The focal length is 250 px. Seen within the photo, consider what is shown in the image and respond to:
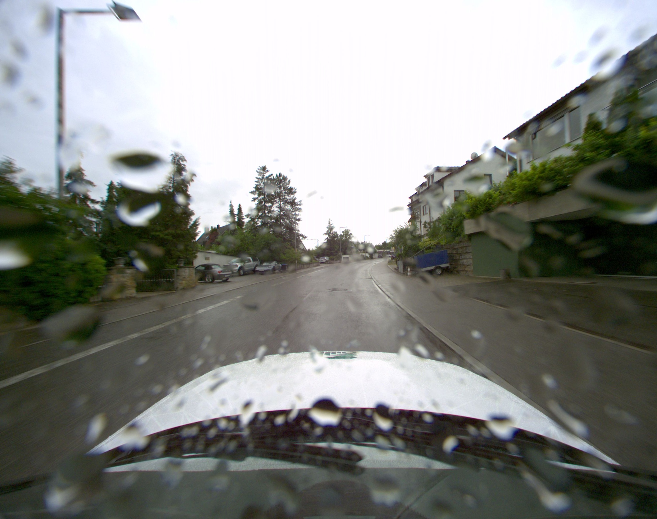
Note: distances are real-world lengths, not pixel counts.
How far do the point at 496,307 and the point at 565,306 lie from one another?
140cm

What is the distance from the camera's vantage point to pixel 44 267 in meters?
5.43

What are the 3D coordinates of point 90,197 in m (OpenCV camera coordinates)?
(-14.76, -3.63, 14.97)

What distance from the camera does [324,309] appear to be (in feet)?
25.6

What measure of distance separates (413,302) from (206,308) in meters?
6.81

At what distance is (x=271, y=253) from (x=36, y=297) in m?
23.9

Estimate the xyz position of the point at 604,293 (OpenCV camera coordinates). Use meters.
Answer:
(7.46, 0.97, 6.75)

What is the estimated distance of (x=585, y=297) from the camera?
6.56 metres

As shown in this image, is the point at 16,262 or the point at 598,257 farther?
the point at 598,257

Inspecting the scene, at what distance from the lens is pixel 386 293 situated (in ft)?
35.1

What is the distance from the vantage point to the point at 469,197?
1332 cm

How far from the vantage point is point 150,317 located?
22.0 ft

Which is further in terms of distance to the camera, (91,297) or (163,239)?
(163,239)

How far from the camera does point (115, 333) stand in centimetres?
523

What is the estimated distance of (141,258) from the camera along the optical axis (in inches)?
541

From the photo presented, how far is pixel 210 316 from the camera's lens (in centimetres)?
671

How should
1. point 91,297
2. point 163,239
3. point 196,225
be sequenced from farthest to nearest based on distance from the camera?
1. point 196,225
2. point 163,239
3. point 91,297

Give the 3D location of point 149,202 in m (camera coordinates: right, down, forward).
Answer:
(-10.50, -3.16, 14.06)

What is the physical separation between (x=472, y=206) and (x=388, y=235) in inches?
437

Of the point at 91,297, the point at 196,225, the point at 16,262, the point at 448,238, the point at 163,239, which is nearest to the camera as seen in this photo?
the point at 16,262

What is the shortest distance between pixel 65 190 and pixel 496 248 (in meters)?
17.0

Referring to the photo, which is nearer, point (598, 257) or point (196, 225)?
point (598, 257)

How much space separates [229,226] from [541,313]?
54706 mm
